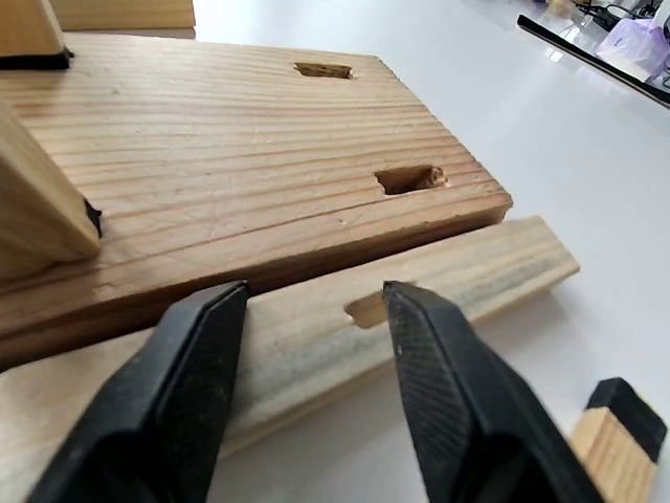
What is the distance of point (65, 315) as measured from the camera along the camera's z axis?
78mm

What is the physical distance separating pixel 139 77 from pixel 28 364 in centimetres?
11.7

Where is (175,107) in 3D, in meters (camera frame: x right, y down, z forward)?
(-0.060, -0.064, 0.127)

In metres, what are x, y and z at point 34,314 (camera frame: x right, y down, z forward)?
(-0.069, 0.011, 0.075)

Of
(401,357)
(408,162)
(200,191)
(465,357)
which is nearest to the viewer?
(465,357)

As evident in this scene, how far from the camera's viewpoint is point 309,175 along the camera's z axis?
12.6 cm

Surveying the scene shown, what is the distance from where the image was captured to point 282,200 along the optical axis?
0.375 feet

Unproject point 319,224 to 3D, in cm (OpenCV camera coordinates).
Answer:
(-0.3, -1.6, 11.2)

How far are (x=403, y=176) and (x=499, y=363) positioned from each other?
10.8cm

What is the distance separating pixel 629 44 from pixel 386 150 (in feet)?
2.014

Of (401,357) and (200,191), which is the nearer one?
(401,357)

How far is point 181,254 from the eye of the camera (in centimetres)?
9.3

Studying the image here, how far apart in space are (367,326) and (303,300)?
24mm

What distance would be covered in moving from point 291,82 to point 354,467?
0.170 meters

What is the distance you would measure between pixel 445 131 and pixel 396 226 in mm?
89

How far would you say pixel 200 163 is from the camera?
4.48 inches

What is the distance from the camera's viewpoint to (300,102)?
0.504 ft

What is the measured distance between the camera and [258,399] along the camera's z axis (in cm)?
8.3

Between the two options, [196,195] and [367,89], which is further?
[367,89]

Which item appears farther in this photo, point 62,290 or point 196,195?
point 196,195

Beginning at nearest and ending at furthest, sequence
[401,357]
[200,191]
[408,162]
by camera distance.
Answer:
[401,357], [200,191], [408,162]

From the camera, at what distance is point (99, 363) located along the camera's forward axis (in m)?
0.077

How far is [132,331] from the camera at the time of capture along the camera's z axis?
0.300 ft
